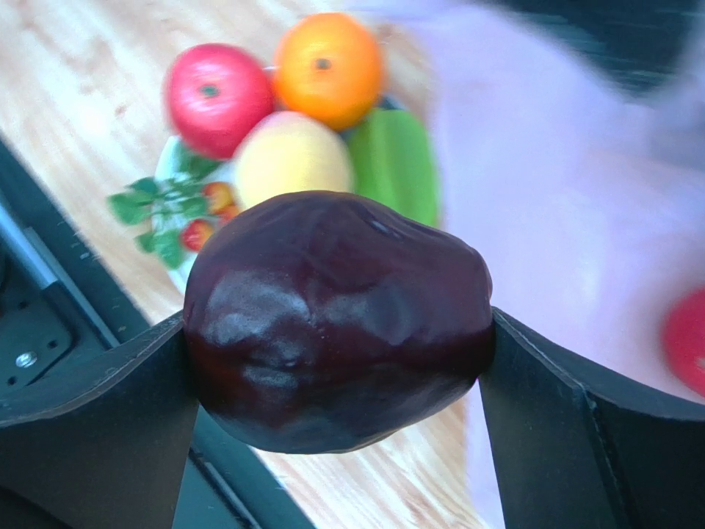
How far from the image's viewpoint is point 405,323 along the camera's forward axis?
0.105 m

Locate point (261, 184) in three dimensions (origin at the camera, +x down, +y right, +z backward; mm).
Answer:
(-47, -54, -278)

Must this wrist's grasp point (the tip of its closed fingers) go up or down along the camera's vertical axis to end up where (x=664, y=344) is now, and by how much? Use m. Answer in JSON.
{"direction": "down", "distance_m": 0.035}

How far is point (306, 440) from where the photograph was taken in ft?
0.352

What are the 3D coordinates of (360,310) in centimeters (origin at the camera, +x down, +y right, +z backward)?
(1.0, 0.2, -10.1)

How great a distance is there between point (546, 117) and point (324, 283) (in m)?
0.303

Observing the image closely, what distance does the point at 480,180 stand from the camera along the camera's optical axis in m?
0.348

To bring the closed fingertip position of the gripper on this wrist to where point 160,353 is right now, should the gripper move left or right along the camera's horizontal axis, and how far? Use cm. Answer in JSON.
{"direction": "left", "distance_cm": 3.8}

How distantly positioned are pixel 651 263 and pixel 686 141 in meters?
0.084

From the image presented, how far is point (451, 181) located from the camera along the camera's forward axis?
0.351 m

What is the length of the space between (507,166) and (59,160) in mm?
354

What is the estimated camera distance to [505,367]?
0.112m

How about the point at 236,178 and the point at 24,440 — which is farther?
the point at 236,178

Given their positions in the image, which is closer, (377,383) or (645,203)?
(377,383)

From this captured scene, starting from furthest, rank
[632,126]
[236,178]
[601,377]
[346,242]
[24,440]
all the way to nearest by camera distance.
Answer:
[632,126] > [236,178] > [346,242] > [601,377] > [24,440]

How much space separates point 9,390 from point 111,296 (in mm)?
98

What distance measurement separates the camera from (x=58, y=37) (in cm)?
39.4

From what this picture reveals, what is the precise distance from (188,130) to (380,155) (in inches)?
4.92

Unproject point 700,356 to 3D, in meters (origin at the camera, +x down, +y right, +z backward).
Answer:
(0.053, 0.201, -0.278)

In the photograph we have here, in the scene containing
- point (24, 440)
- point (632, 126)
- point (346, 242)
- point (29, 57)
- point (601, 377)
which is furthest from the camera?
point (29, 57)

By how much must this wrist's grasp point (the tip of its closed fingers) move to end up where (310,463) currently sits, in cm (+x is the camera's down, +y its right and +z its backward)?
(12.4, -2.5, -18.2)

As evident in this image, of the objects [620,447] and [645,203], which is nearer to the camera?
[620,447]

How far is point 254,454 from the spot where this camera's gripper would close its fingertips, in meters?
0.234

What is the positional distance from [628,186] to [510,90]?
0.109 m

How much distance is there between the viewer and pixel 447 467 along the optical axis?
0.327m

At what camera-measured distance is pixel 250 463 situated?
339 mm

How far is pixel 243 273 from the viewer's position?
0.347 feet
